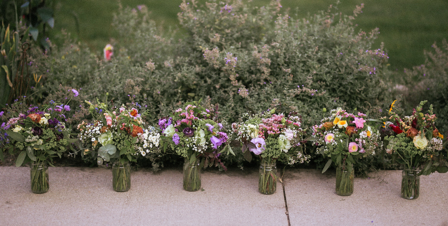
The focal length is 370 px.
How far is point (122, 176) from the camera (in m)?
3.00
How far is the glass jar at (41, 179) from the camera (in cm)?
293.6
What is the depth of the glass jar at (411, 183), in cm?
289.3
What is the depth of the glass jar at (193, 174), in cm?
304.7
